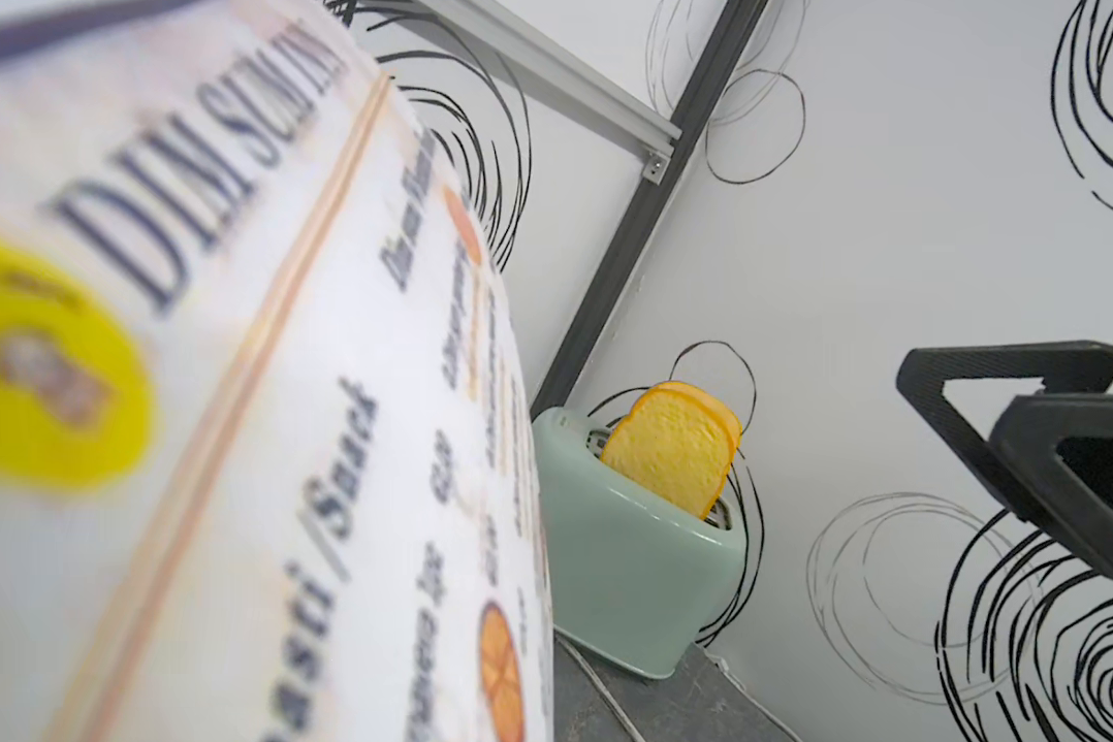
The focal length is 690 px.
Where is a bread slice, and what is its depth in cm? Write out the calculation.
Pixel: (672, 444)
Edge pixels: (628, 413), (728, 470)
Apparent span = sqrt((728 - 628)^2 + (470 - 413)^2) = 115 px
True span: about 10.0 cm
Depth = focal length * true span / apparent span = 690 * 10.0 / 115 = 60.0 cm
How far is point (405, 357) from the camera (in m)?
0.080
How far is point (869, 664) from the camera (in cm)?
71.8
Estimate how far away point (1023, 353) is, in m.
0.260
